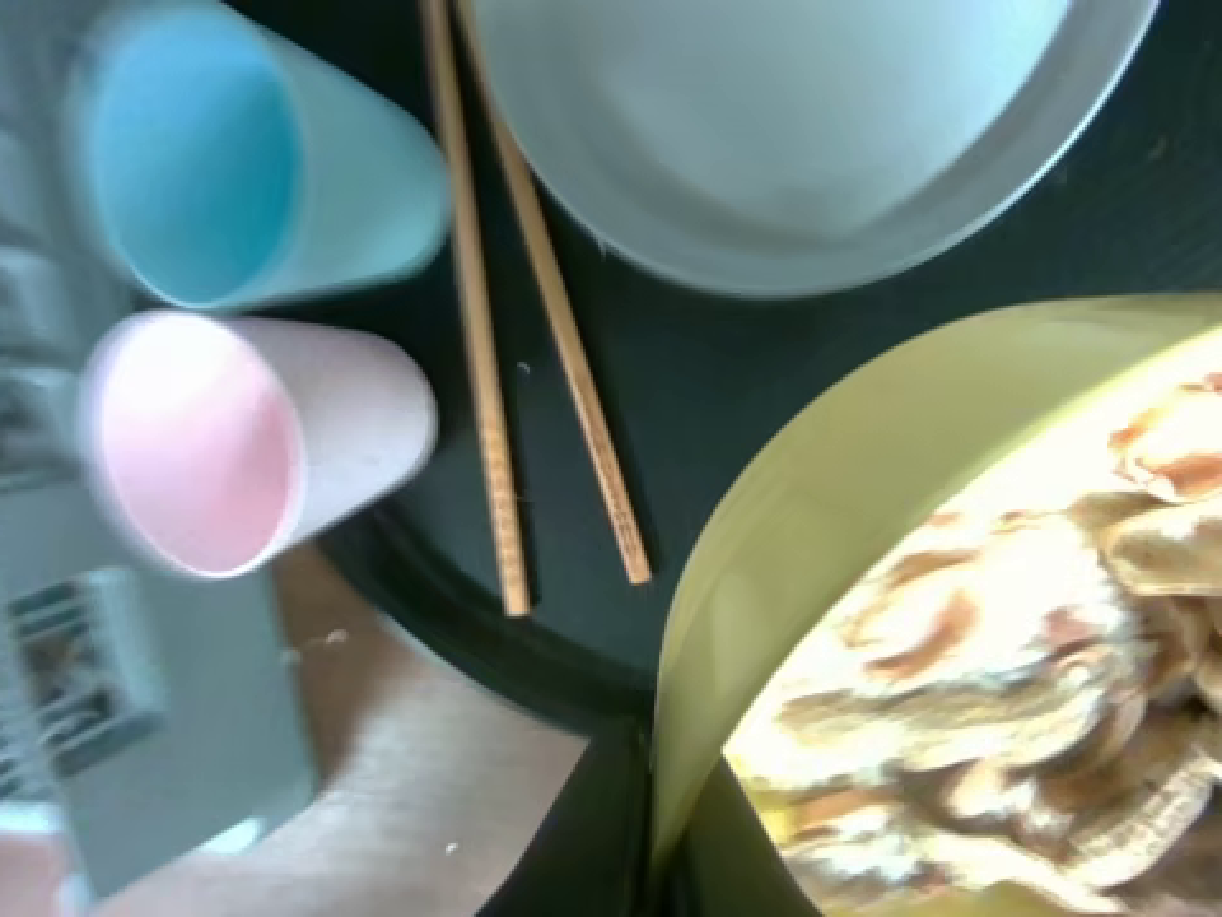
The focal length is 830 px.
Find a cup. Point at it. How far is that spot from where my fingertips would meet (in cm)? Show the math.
Where the fingertips would meet: pixel (650, 759), depth ≈ 9.5 cm
Cup: pixel (215, 480), depth ≈ 25.5 cm
Forward = object depth − fingertip depth = 25.5 − 9.5 = 16.0 cm
Right of the fingertips ≈ -13.5 cm
Down from the fingertips ≈ -2.7 cm
Straight-line distance = √(forward² + right² + down²) = √(16.0² + (-13.5)² + (-2.7)²) = 21.1 cm
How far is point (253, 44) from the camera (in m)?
0.20
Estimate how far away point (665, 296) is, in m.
0.26
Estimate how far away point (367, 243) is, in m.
0.23
